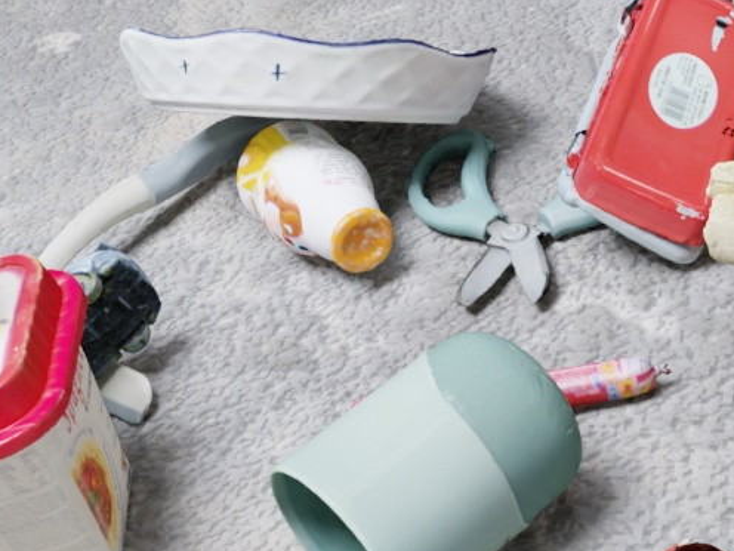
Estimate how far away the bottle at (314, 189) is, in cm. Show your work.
Edges: (258, 133), (376, 267)
Physical size ≈ 9.6 cm
Apparent size = √((376 - 258)² + (267 - 133)²) = 179 px
Focal length ≈ 1360 px
Depth = focal length · physical size / apparent size = 1360 · 9.6 / 179 = 72.9 cm
